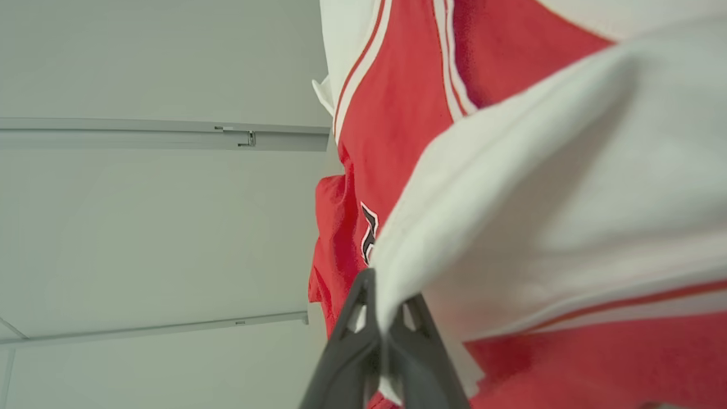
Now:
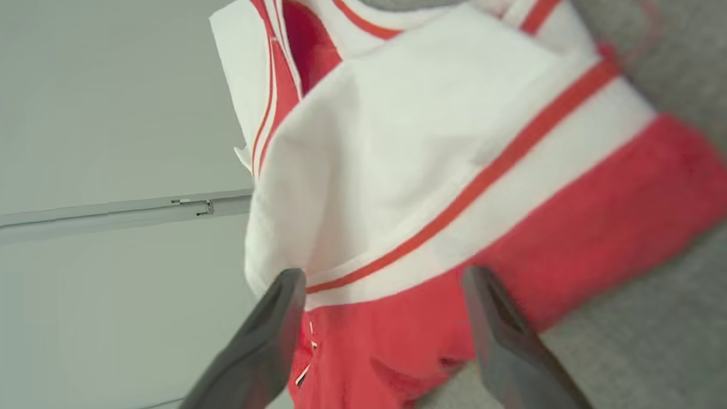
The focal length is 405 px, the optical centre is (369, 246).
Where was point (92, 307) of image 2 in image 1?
[122, 223]
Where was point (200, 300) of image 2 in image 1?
[227, 232]
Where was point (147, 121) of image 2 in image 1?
[199, 38]
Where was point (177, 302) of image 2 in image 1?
[204, 231]
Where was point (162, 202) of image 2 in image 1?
[203, 127]
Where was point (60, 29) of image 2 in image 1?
out of view
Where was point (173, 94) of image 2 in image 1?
[229, 11]
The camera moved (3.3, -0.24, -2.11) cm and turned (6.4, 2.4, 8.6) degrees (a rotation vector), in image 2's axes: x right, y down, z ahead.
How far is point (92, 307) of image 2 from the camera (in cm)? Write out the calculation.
In image 1: (122, 223)
Lens distortion: small
With the camera's turn undone = (122, 223) rotated by (-6.4, -2.4, -8.6) degrees = (100, 308)
Parallax in x = 100 − 92 = 8 px, too small to triangulate
Depth by eye ≈ 87.2 cm
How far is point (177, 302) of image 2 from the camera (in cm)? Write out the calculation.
In image 1: (204, 231)
Lens distortion: small
With the camera's turn undone = (204, 231) rotated by (-6.4, -2.4, -8.6) degrees = (186, 303)
Parallax in x = 186 − 177 = 9 px, too small to triangulate
Depth by eye ≈ 98.9 cm
